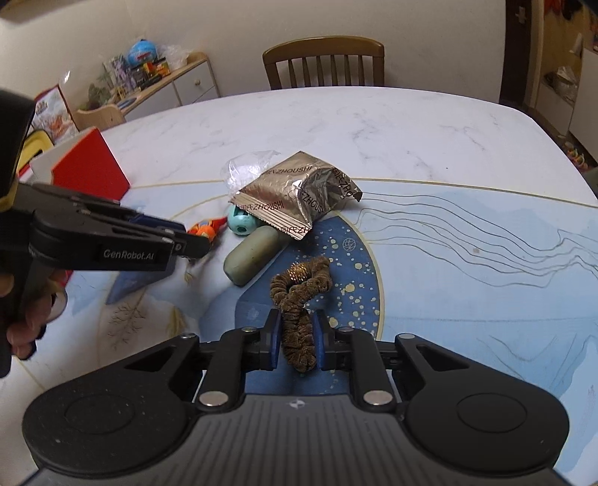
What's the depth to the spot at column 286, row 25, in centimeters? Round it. 83 centimeters.
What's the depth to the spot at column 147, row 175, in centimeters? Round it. 36 centimeters.
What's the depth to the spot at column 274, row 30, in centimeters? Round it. 86 centimeters.
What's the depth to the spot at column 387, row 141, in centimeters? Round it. 31 centimeters.
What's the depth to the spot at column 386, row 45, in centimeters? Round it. 83 centimeters.
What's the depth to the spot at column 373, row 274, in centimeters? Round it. 20 centimeters.
